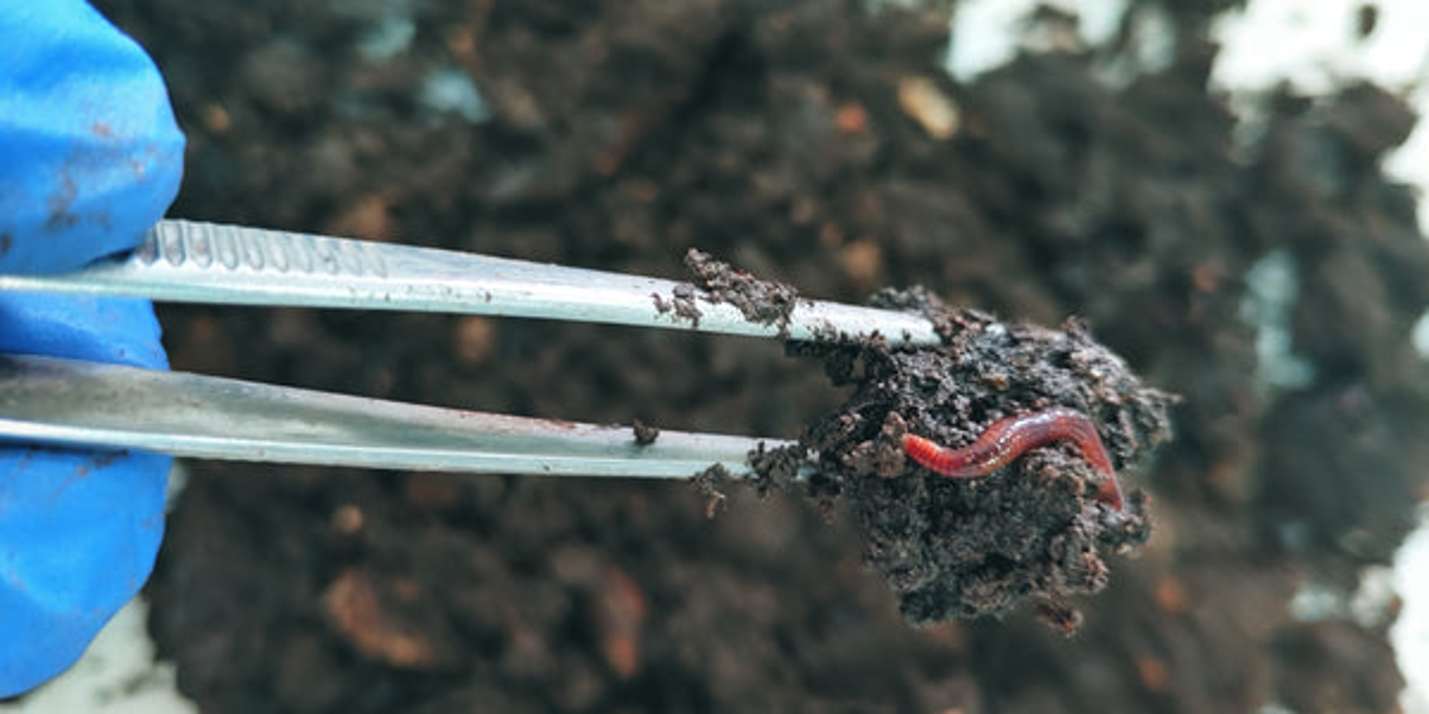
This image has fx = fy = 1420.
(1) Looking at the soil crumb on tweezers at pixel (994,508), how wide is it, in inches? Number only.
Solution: 1.1
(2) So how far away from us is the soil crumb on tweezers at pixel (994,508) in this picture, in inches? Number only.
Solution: 4.7
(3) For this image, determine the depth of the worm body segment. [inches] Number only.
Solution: 4.6
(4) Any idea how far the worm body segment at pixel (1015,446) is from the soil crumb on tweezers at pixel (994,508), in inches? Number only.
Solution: 0.3
